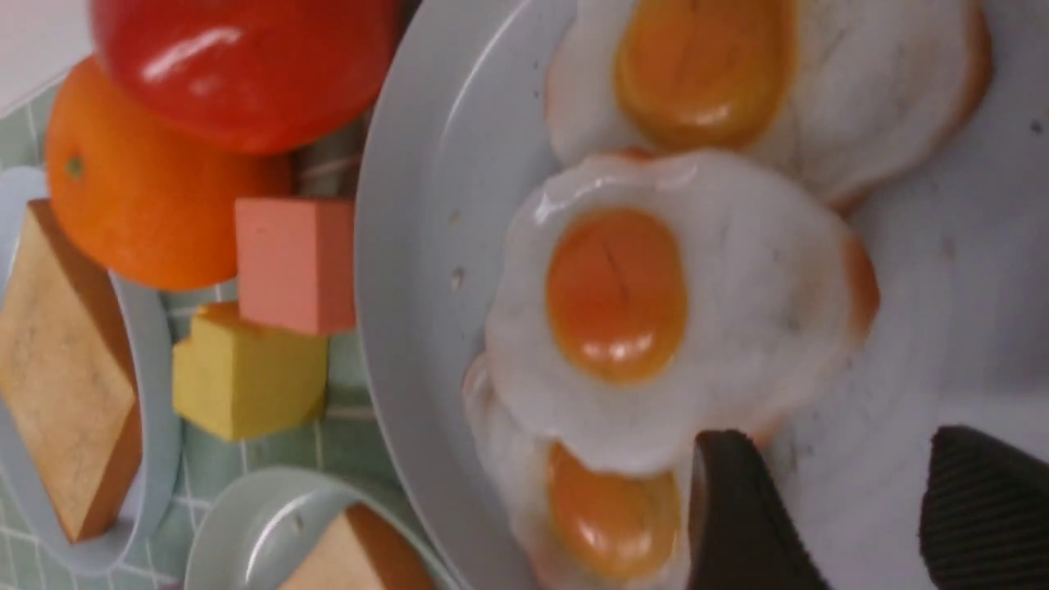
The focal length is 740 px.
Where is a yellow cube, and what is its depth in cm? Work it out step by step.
Position in the image: (249, 365)
Opposite edges: (173, 349), (322, 406)
Apparent size = √((322 - 173)² + (406 - 349)²) = 160 px
Real size ≈ 5.5 cm
Depth = focal length · real size / apparent size = 740 · 5.5 / 160 = 25.4 cm
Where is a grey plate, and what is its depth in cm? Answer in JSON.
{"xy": [952, 367], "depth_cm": 14.9}
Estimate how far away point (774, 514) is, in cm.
9.0
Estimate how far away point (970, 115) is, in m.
0.141
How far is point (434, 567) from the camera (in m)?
0.216
